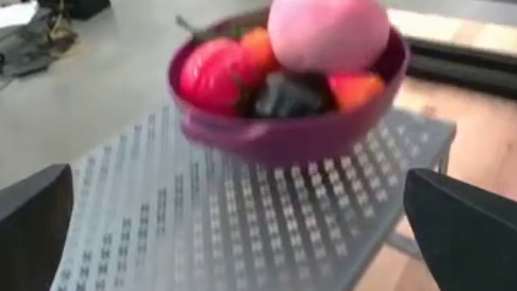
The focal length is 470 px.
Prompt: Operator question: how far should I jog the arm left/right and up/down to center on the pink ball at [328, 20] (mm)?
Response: right: 68, up: 6

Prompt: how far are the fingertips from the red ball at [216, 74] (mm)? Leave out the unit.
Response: 182

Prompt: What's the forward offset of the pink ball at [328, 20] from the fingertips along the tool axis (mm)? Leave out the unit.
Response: 187

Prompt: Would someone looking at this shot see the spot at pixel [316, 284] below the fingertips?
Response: yes

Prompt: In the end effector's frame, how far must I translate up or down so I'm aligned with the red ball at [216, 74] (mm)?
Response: down: 26

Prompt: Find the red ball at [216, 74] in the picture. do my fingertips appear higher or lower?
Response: lower

